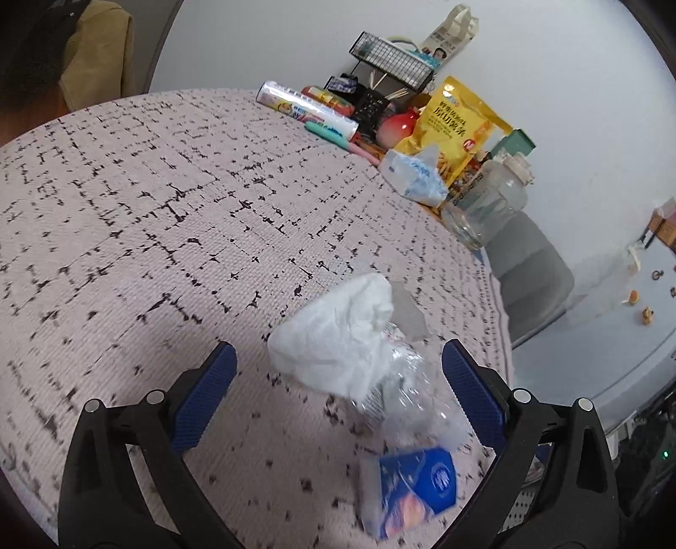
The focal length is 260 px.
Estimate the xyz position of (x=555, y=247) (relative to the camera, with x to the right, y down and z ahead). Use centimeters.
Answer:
(90.3, -9.7, 79.1)

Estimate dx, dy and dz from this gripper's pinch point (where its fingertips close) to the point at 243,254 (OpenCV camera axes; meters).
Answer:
(-0.067, -0.046, 0.048)

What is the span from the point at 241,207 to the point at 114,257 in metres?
0.115

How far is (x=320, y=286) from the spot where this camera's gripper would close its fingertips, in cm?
7.5

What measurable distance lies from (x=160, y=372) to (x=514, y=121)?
106.1 centimetres

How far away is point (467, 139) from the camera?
0.527 meters

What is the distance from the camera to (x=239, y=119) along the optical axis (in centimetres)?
31.9

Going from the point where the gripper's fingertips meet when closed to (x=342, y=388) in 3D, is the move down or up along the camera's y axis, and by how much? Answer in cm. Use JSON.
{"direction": "down", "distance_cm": 2.2}

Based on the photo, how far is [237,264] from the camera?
0.558 feet

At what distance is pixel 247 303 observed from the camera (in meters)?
0.157

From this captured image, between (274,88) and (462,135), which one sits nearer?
(274,88)

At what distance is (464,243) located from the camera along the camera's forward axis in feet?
1.595

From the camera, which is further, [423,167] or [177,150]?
[423,167]

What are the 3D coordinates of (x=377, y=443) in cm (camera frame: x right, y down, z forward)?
(2.5, 11.0, 13.9)

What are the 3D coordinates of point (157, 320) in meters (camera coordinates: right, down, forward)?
(-0.098, 0.027, 0.116)

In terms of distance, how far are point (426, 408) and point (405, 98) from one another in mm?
791

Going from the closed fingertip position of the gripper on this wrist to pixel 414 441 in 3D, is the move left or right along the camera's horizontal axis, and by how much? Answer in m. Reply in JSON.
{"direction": "right", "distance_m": 0.056}

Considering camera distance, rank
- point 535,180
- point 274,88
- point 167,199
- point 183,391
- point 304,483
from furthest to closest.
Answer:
point 535,180 → point 274,88 → point 167,199 → point 304,483 → point 183,391

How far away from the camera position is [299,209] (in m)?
0.251

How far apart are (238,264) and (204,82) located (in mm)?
1332

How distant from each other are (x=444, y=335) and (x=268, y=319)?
0.185 metres

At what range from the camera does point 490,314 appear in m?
0.358

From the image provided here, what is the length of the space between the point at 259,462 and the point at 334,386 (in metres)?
0.057

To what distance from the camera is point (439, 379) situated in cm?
20.6

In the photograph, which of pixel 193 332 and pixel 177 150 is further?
pixel 177 150

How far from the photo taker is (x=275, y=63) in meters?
0.799

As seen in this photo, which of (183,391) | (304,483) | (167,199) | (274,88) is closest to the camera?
(183,391)
